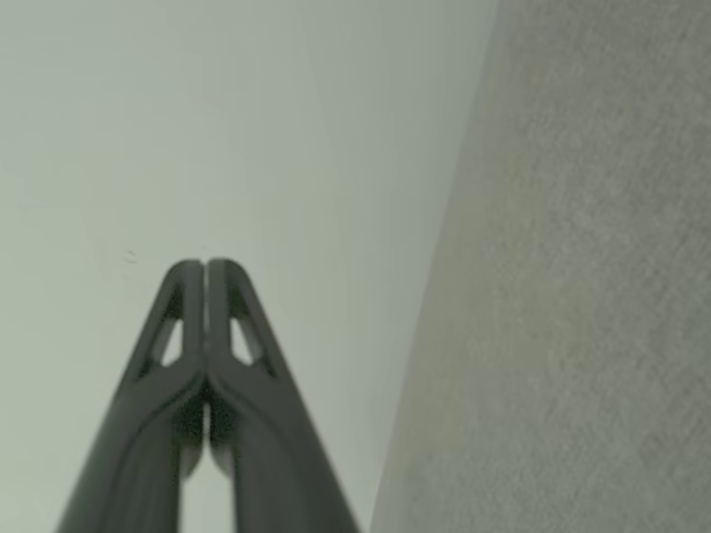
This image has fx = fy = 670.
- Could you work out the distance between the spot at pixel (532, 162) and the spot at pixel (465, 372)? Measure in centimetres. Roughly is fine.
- Straight line: 13 centimetres.
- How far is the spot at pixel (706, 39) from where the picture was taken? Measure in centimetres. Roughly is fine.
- 21 centimetres from the camera.
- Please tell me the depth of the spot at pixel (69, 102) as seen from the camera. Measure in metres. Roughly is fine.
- Depth: 0.52 metres.
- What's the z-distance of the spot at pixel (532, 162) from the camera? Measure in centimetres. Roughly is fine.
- It's roughly 30 centimetres from the lens.
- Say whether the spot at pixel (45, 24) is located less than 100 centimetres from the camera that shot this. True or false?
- true
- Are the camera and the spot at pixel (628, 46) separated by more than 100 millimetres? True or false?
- true
